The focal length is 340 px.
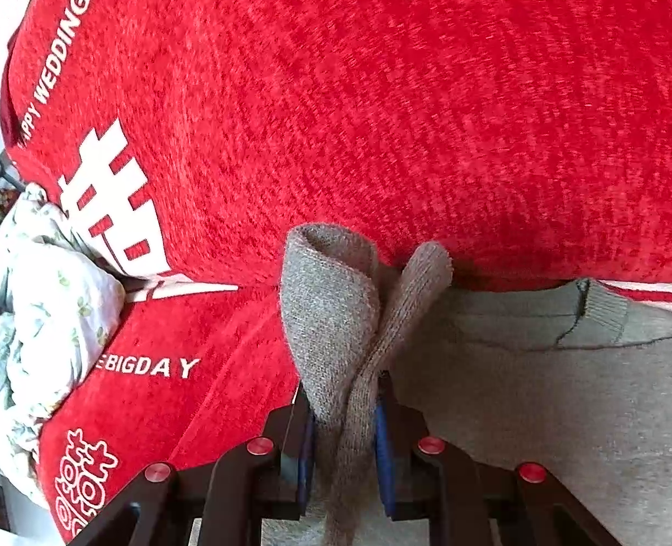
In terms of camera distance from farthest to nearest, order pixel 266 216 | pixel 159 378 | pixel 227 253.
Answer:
pixel 159 378, pixel 227 253, pixel 266 216

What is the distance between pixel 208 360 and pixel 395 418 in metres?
0.33

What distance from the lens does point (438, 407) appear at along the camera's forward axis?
0.18 meters

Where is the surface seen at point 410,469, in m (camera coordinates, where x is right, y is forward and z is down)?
(0.018, 0.070, 0.047)

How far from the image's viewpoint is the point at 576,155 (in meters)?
0.11

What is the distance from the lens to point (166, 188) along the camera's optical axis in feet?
1.01

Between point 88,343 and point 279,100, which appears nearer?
point 279,100

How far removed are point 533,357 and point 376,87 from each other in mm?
173

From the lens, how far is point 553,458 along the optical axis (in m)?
0.13

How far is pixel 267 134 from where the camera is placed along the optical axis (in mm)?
181

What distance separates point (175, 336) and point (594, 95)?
0.46 meters

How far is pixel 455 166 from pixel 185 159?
20.9 cm

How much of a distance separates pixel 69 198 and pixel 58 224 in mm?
82

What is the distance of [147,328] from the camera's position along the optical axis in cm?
43.2

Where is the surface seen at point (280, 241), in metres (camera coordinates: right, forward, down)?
(-0.042, 0.252, -0.024)

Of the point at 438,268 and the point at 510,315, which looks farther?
the point at 510,315

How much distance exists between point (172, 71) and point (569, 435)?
36.6cm

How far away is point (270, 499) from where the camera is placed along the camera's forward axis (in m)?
0.06

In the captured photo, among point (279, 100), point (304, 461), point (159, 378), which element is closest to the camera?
point (304, 461)

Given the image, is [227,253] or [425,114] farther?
[227,253]

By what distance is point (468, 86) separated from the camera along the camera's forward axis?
0.12 metres

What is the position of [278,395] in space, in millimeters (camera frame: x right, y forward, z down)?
(-47, 259, 99)

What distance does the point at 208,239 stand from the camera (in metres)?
0.29
